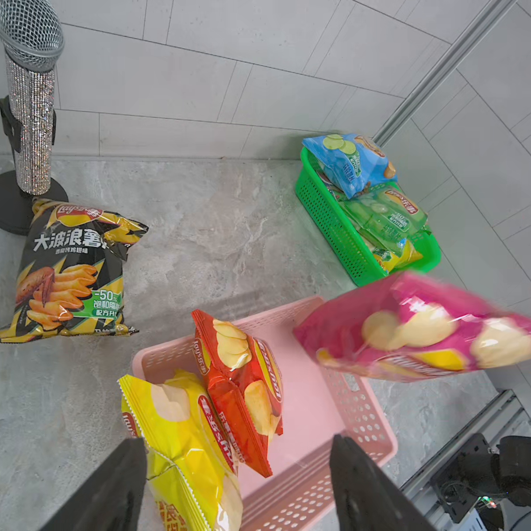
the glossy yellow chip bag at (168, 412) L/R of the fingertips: left
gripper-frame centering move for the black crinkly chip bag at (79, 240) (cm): left: 20.9, down: 4.6
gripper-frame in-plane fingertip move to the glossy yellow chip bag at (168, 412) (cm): left: 6.1, down: 12.2
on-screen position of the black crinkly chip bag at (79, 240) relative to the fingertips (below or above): above
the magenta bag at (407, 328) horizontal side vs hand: right
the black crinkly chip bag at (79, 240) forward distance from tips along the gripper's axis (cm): 30.5
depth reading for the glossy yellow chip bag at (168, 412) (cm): 25.4
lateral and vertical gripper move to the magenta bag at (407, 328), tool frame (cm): right: 17.0, down: 9.1
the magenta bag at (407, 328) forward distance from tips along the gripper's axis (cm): 18.5
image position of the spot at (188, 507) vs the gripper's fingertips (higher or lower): lower
